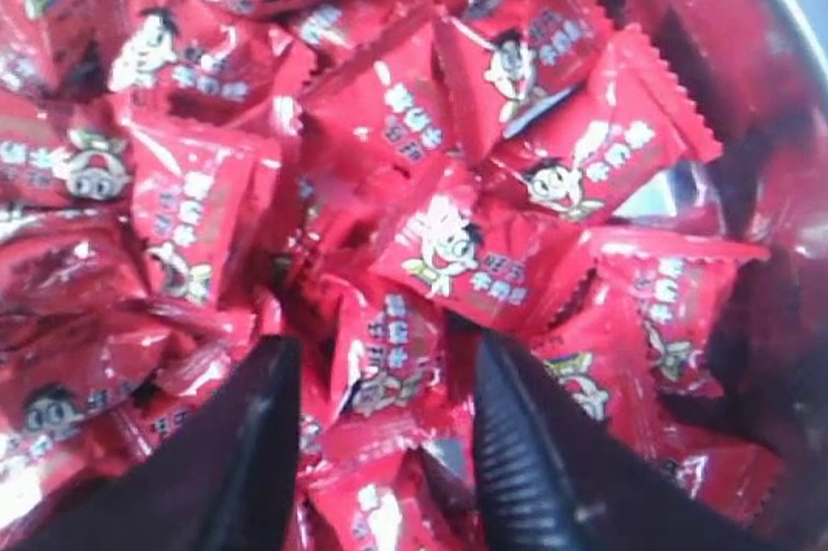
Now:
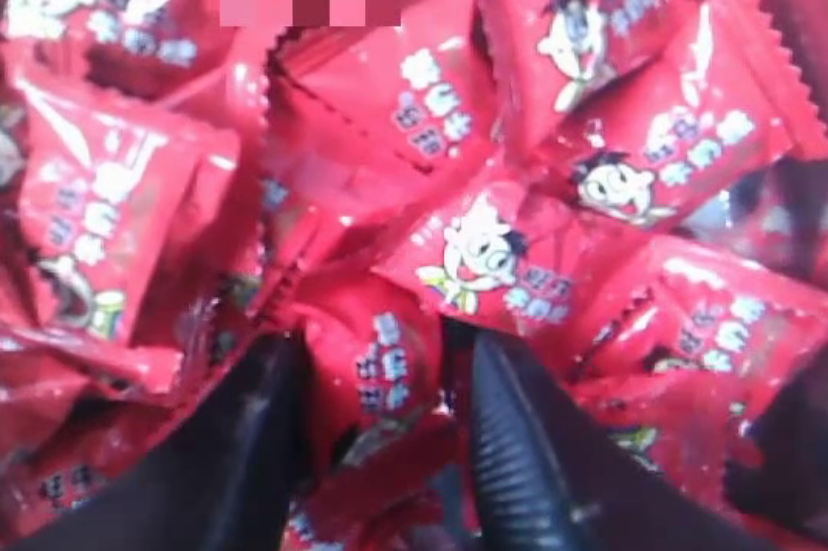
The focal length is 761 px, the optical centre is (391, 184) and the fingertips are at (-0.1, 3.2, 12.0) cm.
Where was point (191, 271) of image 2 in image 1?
[256, 247]
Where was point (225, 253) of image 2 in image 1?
[278, 232]
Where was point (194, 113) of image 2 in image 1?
[249, 130]
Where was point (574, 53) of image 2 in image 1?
[510, 80]
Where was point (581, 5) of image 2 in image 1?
[515, 44]
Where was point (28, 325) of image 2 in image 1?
[146, 295]
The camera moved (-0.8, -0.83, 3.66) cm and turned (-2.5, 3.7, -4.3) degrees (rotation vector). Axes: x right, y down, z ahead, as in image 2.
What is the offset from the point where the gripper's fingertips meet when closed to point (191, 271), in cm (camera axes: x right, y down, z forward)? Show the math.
Match in image 1: (256, 247)
Lens distortion: small
Without the rotation = (256, 247) rotated by (2.5, -3.7, 4.3) degrees = (202, 202)
Parallax in y = 202 - 271 = -69 px
Pixels from centre = 202 - 184 = 18 px
Depth = (focal length * move down - pixels from centre * move ahead) / parallax = (761 * (-0.83) - 18 * 3.66) / (-69) = (-631.63 - 65.88) / (-69) = -697.51 / (-69) = 10.1 cm
Right of the camera = (x - centre x) * depth / focal length = (191 - 391) * 10.1 / 761 = -2.7 cm
Down from the camera = (y - centre y) * depth / focal length = (271 - 184) * 10.1 / 761 = 1.2 cm
Offset = (right, down, depth) - fingertips = (-2.7, 1.2, 10.1) - (-0.1, 3.2, 12.0) = (-2.6, -2.0, -1.9) cm
Between the fingers? no
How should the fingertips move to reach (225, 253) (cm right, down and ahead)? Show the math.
Match in image 1: (278, 232)
Lens distortion: small
Without the rotation = (278, 232) rotated by (2.5, -3.7, 4.3) degrees = (225, 189)
Parallax in y = 189 - 253 = -64 px
Pixels from centre = 189 - 184 = 5 px
Depth = (focal length * move down - pixels from centre * move ahead) / parallax = (761 * (-0.83) - 5 * 3.66) / (-64) = (-631.63 - 18.3) / (-64) = -649.93 / (-64) = 10.2 cm
Right of the camera = (x - centre x) * depth / focal length = (225 - 391) * 10.2 / 761 = -2.2 cm
Down from the camera = (y - centre y) * depth / focal length = (253 - 184) * 10.2 / 761 = 0.9 cm
Offset = (right, down, depth) - fingertips = (-2.2, 0.9, 10.2) - (-0.1, 3.2, 12.0) = (-2.1, -2.3, -1.8) cm
Between the fingers? no
